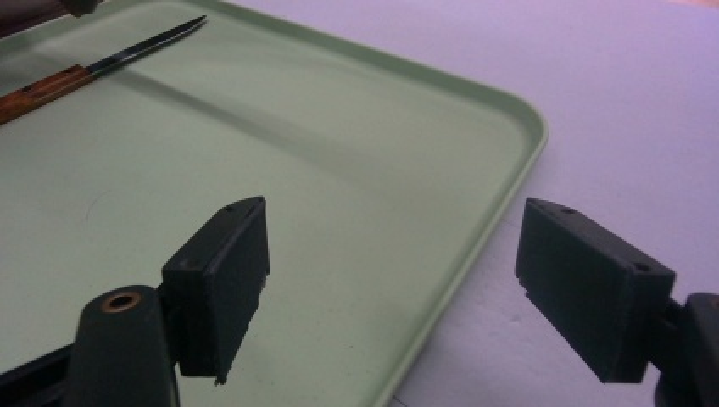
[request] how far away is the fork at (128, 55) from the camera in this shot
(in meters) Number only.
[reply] 0.273
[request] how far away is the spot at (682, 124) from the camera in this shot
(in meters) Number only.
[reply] 0.216
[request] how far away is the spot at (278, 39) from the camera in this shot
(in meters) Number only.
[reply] 0.286
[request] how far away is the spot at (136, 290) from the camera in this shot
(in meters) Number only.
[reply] 0.067
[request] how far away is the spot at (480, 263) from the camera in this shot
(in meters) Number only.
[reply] 0.164
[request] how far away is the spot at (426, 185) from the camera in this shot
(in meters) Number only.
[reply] 0.190
